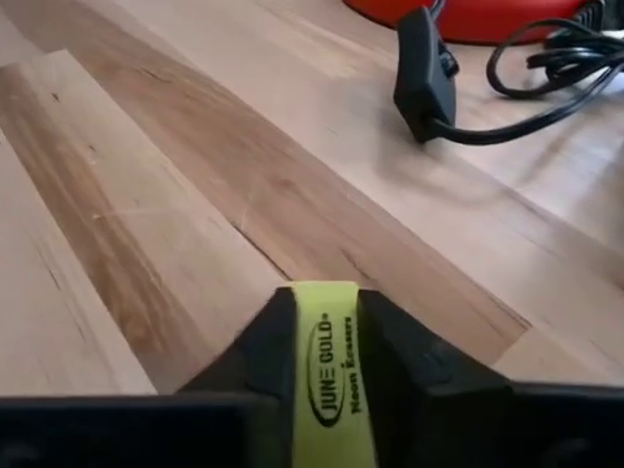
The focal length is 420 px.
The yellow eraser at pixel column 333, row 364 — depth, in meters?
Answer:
0.096 meters
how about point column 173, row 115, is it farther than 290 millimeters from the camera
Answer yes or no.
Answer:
no
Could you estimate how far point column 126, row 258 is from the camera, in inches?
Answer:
4.8 inches
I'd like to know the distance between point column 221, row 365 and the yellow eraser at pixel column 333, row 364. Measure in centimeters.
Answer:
3.7 centimeters
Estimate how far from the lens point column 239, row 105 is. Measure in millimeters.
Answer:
175 millimeters
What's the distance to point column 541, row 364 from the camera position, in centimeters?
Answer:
11.3 centimeters
